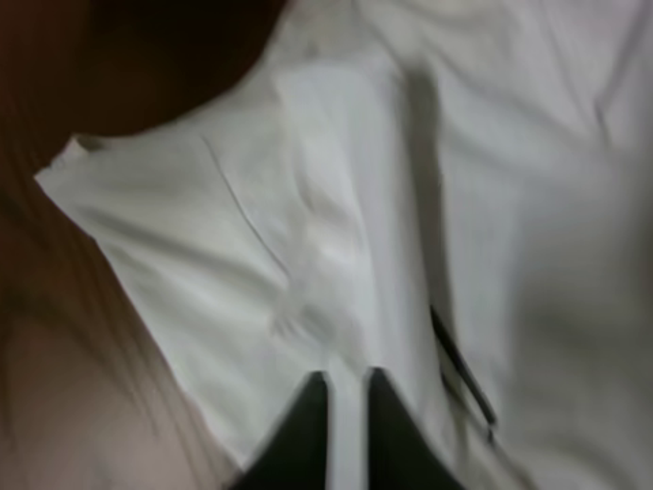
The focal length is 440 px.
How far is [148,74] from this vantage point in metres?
0.270

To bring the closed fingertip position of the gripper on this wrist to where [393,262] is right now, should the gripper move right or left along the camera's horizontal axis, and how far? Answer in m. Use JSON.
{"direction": "right", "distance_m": 0.030}

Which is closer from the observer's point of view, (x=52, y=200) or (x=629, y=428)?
(x=629, y=428)

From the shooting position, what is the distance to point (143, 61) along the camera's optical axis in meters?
0.272

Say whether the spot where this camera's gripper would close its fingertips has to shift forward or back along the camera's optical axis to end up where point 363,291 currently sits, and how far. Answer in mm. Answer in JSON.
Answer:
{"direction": "forward", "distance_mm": 137}

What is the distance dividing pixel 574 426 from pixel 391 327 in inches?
4.01

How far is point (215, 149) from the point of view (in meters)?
0.252

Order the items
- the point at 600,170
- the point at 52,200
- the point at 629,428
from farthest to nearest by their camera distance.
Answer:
1. the point at 52,200
2. the point at 600,170
3. the point at 629,428

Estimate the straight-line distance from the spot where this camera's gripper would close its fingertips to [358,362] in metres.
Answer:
0.134

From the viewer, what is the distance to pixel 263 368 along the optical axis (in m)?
0.230

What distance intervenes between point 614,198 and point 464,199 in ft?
0.259

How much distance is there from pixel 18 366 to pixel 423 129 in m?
0.258

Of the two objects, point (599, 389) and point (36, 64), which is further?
point (36, 64)

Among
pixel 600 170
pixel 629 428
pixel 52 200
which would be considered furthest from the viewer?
pixel 52 200

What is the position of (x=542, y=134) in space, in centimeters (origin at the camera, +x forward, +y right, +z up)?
(23.7, 11.9, 6.1)

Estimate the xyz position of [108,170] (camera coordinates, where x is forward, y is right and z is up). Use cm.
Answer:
(25.5, -12.4, 4.2)

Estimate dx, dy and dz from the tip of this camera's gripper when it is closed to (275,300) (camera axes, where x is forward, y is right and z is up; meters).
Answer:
(0.140, -0.031, 0.005)

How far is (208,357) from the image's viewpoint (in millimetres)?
234

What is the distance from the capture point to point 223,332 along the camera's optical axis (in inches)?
9.23

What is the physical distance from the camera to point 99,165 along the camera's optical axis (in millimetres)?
258

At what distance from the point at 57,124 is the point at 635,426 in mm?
358

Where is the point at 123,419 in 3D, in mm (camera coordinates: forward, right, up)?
(237, -107, -92)

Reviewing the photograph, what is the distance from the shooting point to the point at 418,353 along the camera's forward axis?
0.713 feet

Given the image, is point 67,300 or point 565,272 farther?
point 67,300

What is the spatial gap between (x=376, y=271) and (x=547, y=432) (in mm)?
115

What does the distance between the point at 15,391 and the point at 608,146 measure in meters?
0.350

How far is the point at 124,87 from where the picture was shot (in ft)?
0.887
